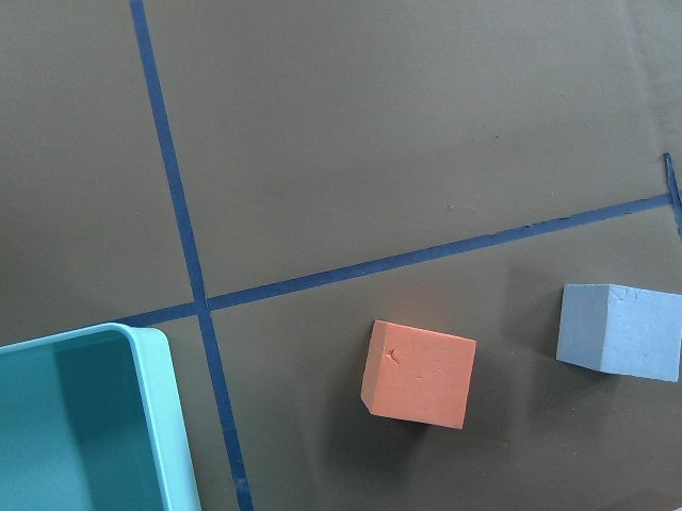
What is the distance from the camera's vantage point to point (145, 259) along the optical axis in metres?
0.371

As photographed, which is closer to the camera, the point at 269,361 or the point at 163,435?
the point at 163,435

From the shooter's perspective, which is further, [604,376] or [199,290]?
[604,376]

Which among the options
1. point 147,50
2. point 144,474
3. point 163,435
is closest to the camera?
point 163,435

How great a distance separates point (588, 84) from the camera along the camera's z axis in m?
0.418

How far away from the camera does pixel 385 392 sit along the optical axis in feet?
1.062

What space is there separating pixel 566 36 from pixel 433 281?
239 millimetres

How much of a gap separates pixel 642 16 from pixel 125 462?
21.82 inches

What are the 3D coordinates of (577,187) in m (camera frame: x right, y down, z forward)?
(0.195, -0.058, 0.410)

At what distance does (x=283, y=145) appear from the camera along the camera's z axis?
388 mm

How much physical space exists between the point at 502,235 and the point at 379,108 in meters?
0.143

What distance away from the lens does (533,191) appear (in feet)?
1.333

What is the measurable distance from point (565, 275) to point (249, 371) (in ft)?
0.863

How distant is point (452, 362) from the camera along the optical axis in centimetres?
33.0

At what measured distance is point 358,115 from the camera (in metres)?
0.396

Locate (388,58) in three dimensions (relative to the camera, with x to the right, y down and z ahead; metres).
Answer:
(0.038, -0.162, 0.401)

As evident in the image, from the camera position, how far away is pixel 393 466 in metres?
0.379

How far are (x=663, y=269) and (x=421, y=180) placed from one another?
0.714 ft

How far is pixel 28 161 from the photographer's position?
1.204ft

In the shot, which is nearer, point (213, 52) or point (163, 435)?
point (163, 435)

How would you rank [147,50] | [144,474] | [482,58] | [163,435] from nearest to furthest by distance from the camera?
[163,435]
[144,474]
[147,50]
[482,58]

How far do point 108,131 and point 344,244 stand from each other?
0.199m

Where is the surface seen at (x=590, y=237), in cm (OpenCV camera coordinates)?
(20.5, -1.7, 40.8)
